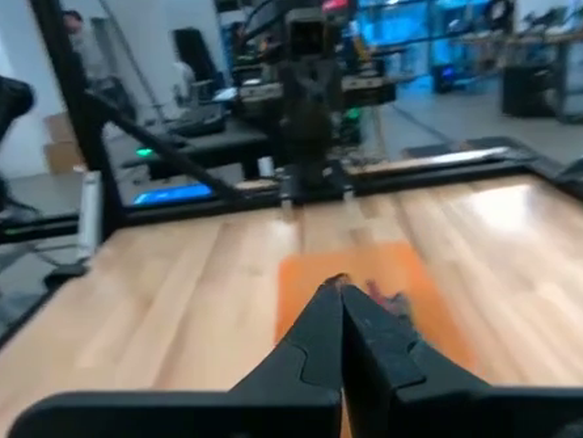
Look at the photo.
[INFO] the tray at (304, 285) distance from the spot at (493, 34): 6.099 m
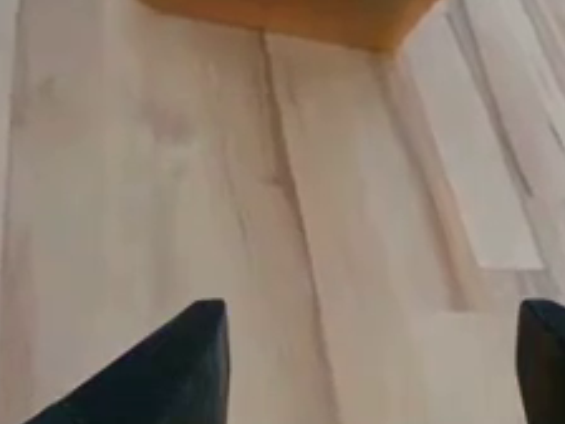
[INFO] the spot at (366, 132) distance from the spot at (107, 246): 0.166 m
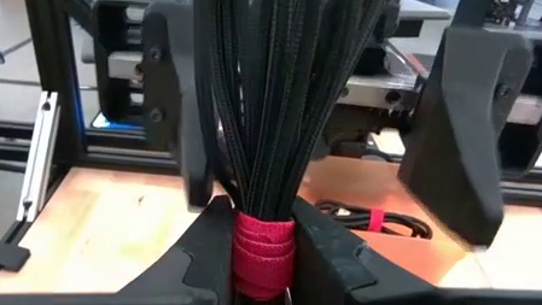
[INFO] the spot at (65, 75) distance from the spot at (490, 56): 0.432 m
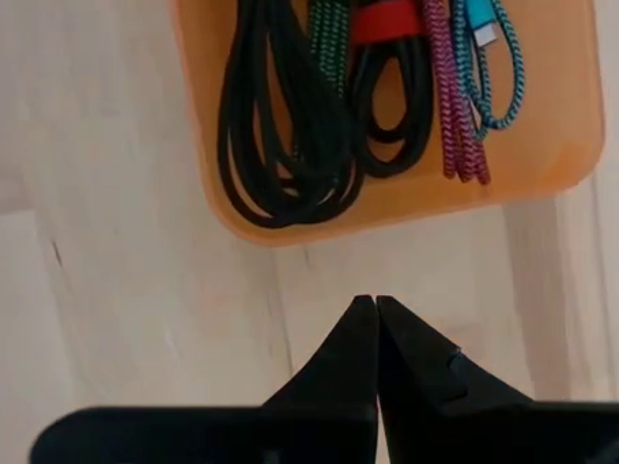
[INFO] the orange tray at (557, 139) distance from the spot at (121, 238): 0.204 m
